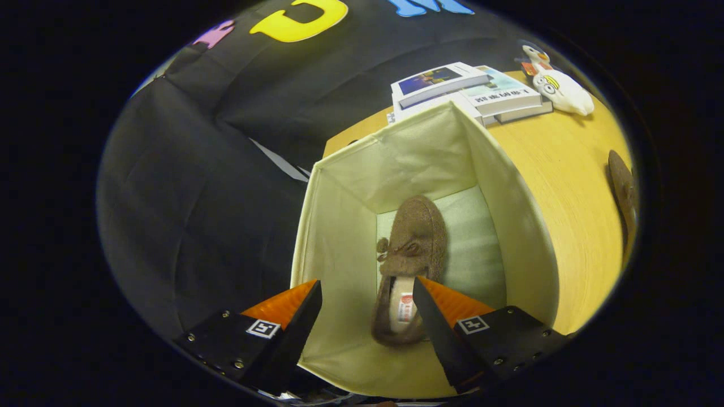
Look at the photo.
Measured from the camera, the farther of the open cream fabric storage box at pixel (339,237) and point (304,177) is point (304,177).
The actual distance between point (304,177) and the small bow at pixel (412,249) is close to 87.7 cm.
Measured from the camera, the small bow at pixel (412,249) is 23.4 cm away.
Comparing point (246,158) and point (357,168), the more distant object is point (246,158).
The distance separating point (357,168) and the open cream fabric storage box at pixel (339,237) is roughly 10.5 cm.
